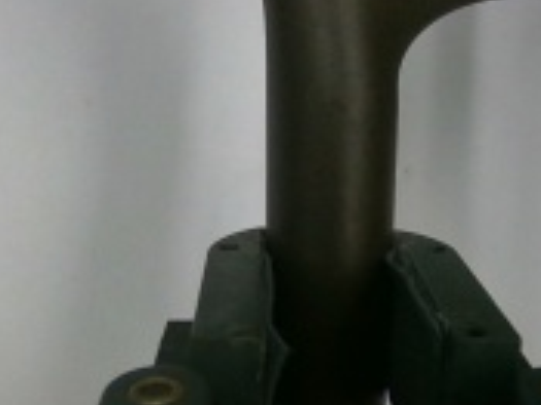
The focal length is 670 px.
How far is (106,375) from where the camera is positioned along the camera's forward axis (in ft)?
0.466

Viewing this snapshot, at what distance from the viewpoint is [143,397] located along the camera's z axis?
0.064 m

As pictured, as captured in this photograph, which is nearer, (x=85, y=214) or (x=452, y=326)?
(x=452, y=326)

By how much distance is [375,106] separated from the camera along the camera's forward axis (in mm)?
83

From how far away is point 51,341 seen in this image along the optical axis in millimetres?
141

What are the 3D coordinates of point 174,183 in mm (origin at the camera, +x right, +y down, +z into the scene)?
(-22, -4, 154)

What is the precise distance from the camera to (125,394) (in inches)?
2.54

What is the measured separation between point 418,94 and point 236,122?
0.156 feet

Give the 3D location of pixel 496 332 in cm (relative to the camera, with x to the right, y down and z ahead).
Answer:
(2.4, 1.4, 7.1)

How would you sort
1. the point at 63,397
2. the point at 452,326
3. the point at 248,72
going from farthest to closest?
the point at 248,72 → the point at 63,397 → the point at 452,326

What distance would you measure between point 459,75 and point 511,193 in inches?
1.30

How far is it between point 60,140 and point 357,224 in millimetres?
90

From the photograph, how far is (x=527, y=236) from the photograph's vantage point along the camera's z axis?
0.170 meters

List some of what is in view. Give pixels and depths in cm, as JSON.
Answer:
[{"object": "comb", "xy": [329, 75], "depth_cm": 8.3}]

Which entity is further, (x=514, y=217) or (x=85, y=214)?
(x=514, y=217)

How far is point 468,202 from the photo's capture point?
0.168m

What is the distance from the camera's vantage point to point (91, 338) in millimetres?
143

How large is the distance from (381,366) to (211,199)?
7.6cm
